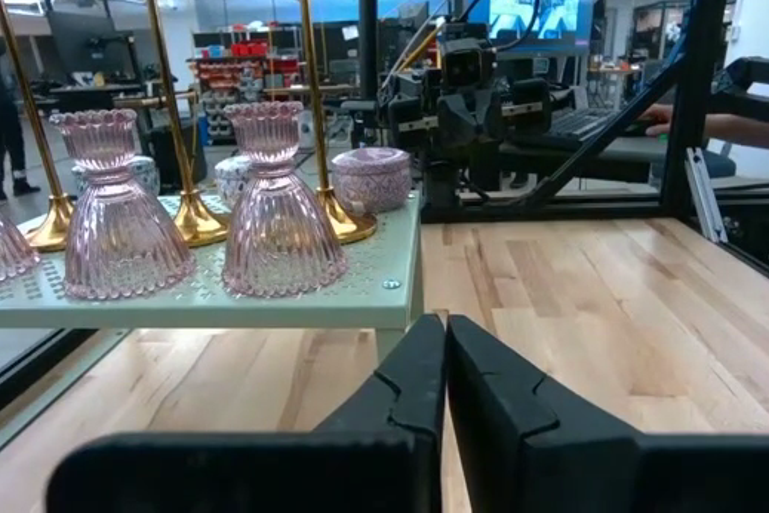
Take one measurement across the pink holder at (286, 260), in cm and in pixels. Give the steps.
Real span ≈ 9.9 cm
Opposite edges: (284, 103), (284, 295)
Span in the image = 295 - 103 = 192 px
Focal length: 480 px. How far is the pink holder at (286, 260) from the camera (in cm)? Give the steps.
Depth = focal length × real span / span in the image = 480 × 9.9 / 192 = 24.8 cm
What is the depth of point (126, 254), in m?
0.245
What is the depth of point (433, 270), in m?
0.534
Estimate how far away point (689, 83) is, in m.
0.658
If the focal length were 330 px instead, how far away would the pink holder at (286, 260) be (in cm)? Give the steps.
Depth = focal length × real span / span in the image = 330 × 9.9 / 192 = 17.0 cm
